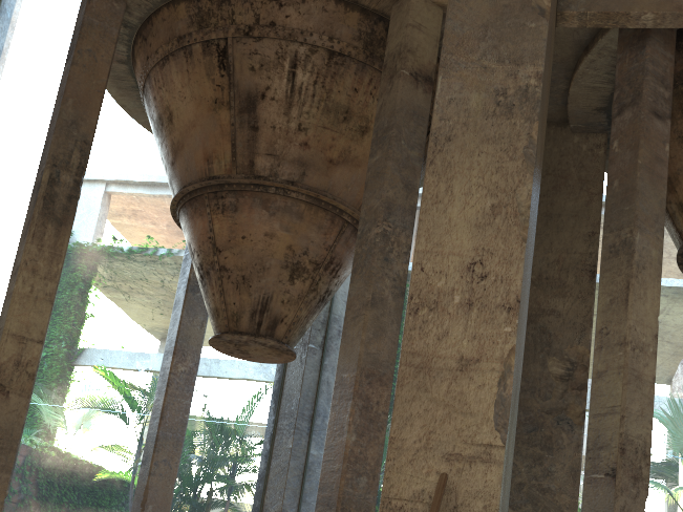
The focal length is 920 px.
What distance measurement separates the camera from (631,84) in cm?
718

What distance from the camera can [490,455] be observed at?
4737 millimetres

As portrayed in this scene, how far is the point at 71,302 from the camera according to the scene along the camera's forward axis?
44.4m

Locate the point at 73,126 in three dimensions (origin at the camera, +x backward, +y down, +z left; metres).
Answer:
(-8.02, -1.07, 2.24)

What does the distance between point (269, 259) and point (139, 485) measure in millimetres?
3278

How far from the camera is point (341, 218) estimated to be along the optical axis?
8.42m

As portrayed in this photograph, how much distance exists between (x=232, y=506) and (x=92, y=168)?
18278 millimetres

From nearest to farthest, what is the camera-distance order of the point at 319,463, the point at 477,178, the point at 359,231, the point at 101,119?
the point at 477,178 → the point at 359,231 → the point at 101,119 → the point at 319,463

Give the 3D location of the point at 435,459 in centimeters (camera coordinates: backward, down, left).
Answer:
(-479, 107, -50)

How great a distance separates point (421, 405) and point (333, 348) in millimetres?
32873

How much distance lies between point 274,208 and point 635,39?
10.6ft

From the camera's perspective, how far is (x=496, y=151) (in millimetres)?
5460

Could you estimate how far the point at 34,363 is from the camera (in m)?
7.29

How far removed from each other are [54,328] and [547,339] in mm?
38700

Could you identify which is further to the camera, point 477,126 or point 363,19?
point 363,19

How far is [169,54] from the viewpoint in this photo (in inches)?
337

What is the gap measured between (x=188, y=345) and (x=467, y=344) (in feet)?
19.0

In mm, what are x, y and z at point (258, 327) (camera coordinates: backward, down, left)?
(-8254, 645, 741)

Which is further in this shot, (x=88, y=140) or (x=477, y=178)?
(x=88, y=140)

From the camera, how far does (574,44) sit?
8.32 m

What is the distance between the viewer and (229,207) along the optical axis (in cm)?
826

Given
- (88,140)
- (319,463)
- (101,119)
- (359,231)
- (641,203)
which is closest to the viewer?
(641,203)

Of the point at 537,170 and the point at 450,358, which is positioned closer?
the point at 450,358
